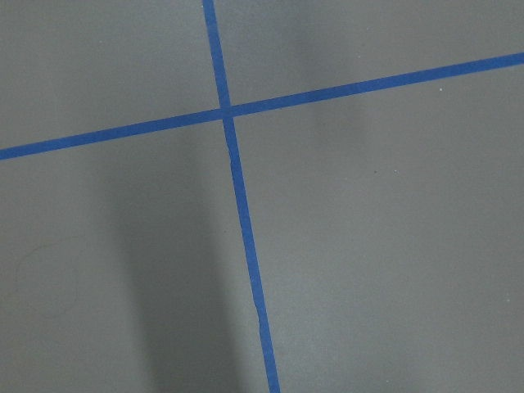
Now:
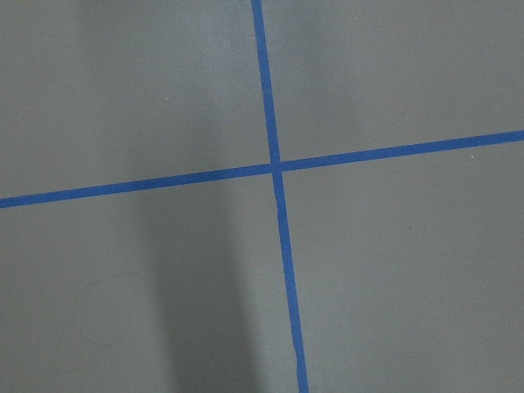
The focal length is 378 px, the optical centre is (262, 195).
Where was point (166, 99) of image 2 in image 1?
[101, 42]
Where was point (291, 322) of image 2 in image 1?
[252, 280]
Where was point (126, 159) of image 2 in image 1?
[62, 112]
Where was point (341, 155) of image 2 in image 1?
[296, 95]
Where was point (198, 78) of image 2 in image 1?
[135, 16]
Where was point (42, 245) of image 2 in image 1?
out of view
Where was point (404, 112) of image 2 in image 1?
[364, 44]
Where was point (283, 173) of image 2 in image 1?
[234, 118]
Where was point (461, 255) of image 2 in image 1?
[431, 199]
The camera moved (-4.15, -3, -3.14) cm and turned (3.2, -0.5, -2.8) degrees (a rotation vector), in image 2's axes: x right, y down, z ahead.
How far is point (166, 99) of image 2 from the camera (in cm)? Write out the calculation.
In image 1: (101, 42)
Lens distortion: small
Without the rotation = (101, 42) rotated by (-3.2, 0.5, 2.8) degrees = (115, 59)
Shift in x = 115 - 166 = -51 px
Pixels from centre = 115 - 262 = -147 px
Depth = (focal length * move right - pixels from centre * move ahead) / shift = (378 * (-4.15) - (-147) * (-3.14)) / (-51) = (-1568.7 - 461.58) / (-51) = -2030.28 / (-51) = 39.8 cm
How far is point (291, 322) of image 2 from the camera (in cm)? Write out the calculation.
In image 1: (252, 280)
Lens distortion: small
Without the rotation = (252, 280) rotated by (-3.2, 0.5, 2.8) degrees = (250, 302)
Shift in x = 250 - 291 = -41 px
Pixels from centre = 250 - 262 = -12 px
Depth = (focal length * move right - pixels from centre * move ahead) / shift = (378 * (-4.15) - (-12) * (-3.14)) / (-41) = (-1568.7 - 37.68) / (-41) = -1606.38 / (-41) = 39.2 cm
